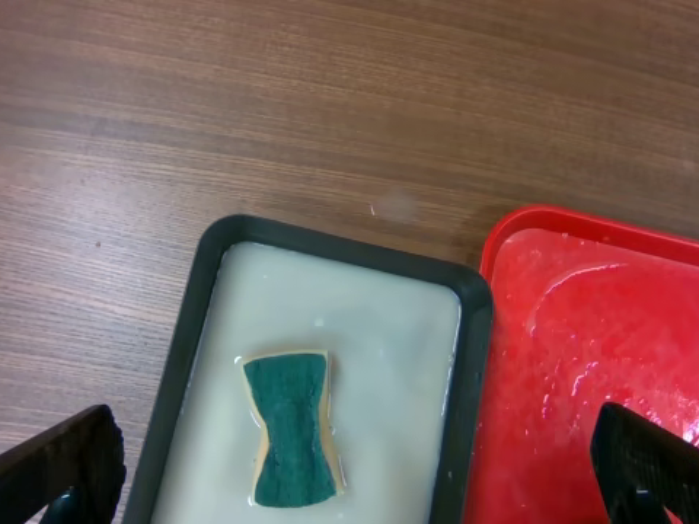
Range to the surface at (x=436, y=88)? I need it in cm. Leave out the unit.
37.0
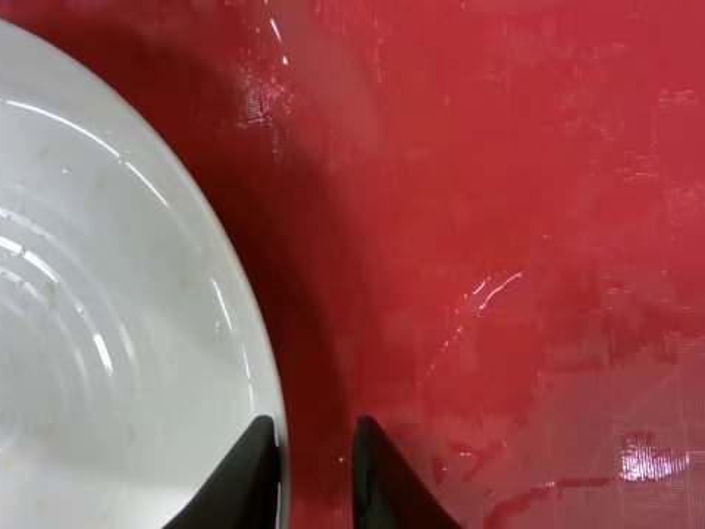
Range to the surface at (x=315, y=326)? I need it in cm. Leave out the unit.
10.7
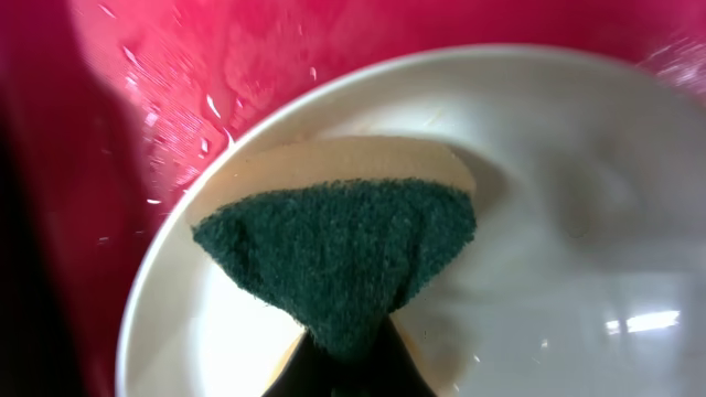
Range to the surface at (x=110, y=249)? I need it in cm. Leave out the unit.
10.1
